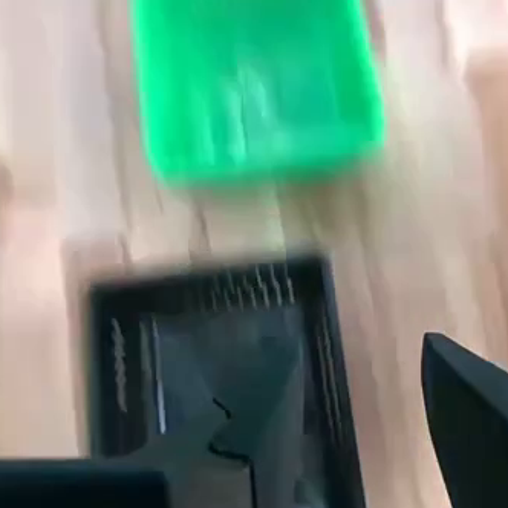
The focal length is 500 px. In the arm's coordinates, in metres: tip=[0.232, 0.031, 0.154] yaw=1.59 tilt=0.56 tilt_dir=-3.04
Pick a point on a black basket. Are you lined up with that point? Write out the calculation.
Black basket: pixel (211, 378)
Spot straight below the gripper: (354, 366)
Offset right in the picture ≈ -0.077 m
Offset up in the picture ≈ -0.008 m
Picture right, in the arm's axes = (cos(yaw), sin(yaw)) = (cos(1.59), sin(1.59)) = (-0.019, 1.000)
Picture up, in the arm's axes = (-sin(yaw), cos(yaw)) = (-1.000, -0.019)
Move = offset right × picture right + offset up × picture up = -0.077 × (-0.019, 1.000) + (-0.008) × (-1.000, -0.019) = (0.009, -0.077) m
New position = tip + move = (0.232, 0.031) + (0.009, -0.077) = (0.241, -0.046) m
Length of the move = √(0.009² + (-0.077)²) = 0.078 m
Lined up (within 0.02 m)? 0.078 ≥ 0.02, so no
